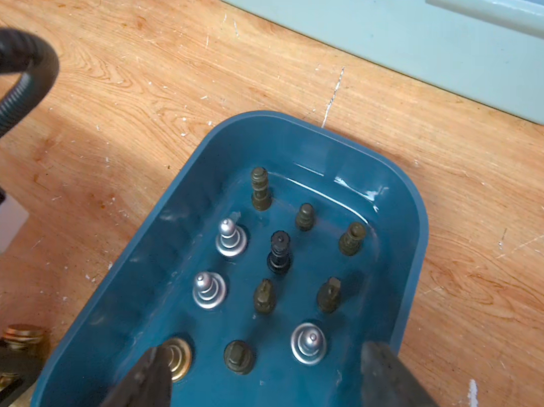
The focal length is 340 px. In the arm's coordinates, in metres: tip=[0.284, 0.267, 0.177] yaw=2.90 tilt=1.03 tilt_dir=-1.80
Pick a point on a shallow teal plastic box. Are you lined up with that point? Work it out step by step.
Shallow teal plastic box: pixel (126, 263)
Going straight down, the gripper lands at: (273, 384)
Error right in the picture ~ -0.091 m
Error up in the picture ~ 0.059 m
Picture right, in the arm's axes = (cos(yaw), sin(yaw)) = (cos(2.90), sin(2.90)) = (-0.971, 0.239)
Picture up, in the arm's axes = (-sin(yaw), cos(yaw)) = (-0.239, -0.971)
Move = error right * picture right + error up * picture up = -0.091 * (-0.971, 0.239) + 0.059 * (-0.239, -0.971) = (0.074, -0.079) m
Goal = tip + move = (0.284, 0.267) + (0.074, -0.079) = (0.358, 0.188) m
Distance to move = sqrt(0.074**2 + (-0.079)**2) = 0.108 m
Lined up (within 0.02 m)? 0.108 >= 0.02, so no
